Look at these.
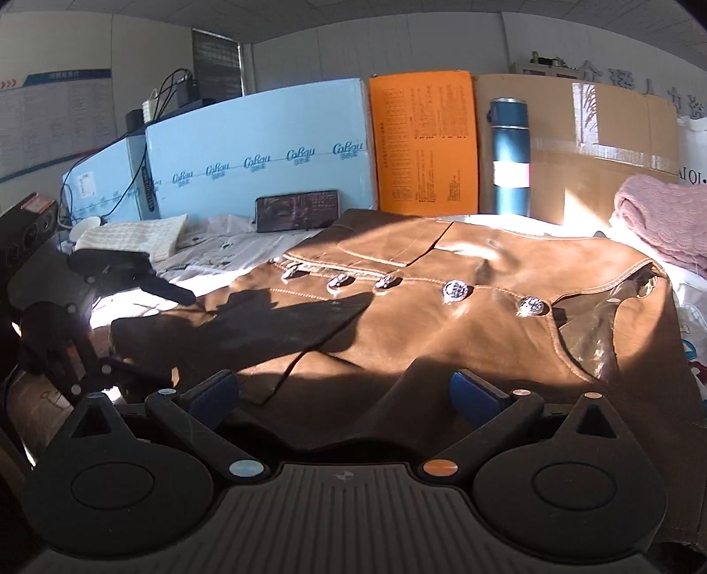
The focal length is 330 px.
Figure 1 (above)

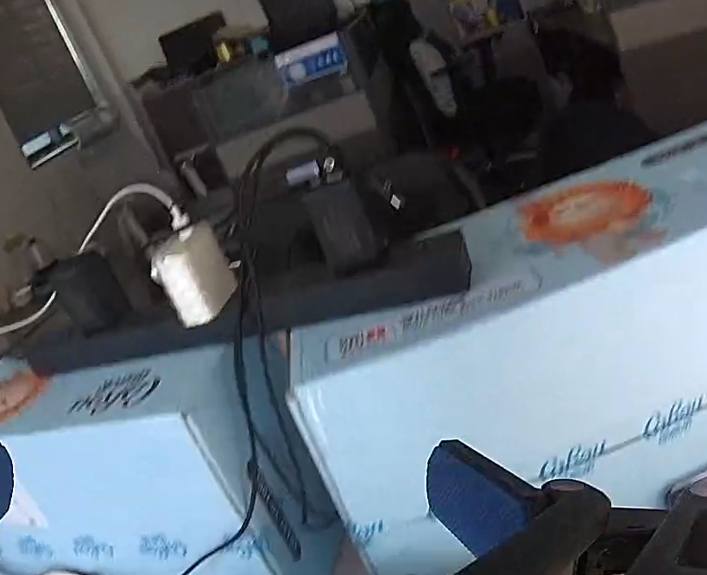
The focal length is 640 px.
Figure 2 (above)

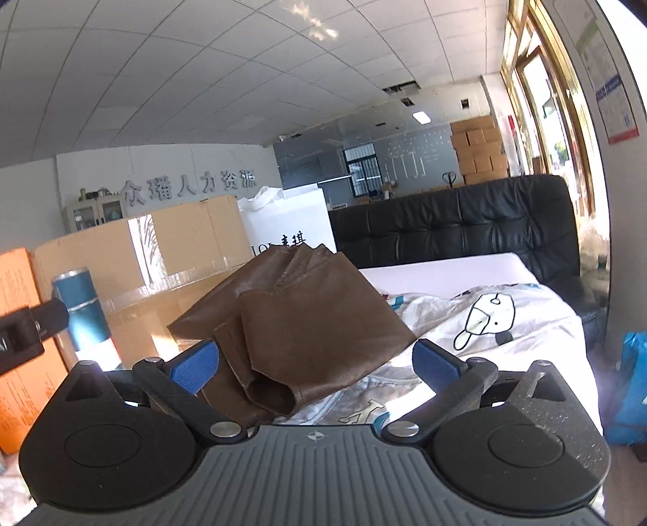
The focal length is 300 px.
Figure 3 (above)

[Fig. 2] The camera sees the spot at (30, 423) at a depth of 0.459 m.
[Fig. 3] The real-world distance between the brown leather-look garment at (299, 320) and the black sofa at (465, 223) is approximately 1.365 m.
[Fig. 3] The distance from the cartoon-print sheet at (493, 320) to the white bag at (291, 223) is 0.496 m.
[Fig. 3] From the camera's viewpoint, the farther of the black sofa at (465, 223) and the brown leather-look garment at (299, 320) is the black sofa.
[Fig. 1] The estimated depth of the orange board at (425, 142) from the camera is 0.538 m.
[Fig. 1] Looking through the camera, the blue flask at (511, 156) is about 0.424 m away.
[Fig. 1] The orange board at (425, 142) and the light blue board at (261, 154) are 0.297 m apart.
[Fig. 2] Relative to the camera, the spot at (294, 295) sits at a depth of 0.422 m.
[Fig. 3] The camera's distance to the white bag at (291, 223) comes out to 0.693 m.
